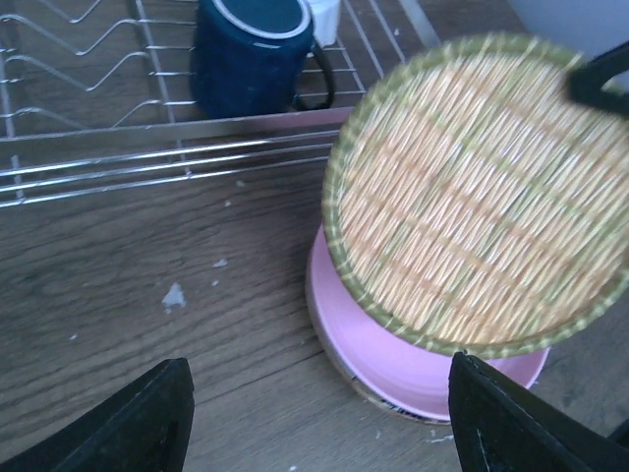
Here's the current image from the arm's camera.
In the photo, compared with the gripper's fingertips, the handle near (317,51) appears higher.
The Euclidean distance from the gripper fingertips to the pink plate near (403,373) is 21 centimetres.
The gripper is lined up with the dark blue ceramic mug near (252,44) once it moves 4 centimetres to the left and 8 centimetres up.
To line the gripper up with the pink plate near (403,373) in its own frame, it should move 6 centimetres to the right and 14 centimetres down.
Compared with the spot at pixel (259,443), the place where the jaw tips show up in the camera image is higher.
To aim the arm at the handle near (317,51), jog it 0 centimetres to the left and 8 centimetres up.
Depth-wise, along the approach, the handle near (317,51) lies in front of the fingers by 25 centimetres.
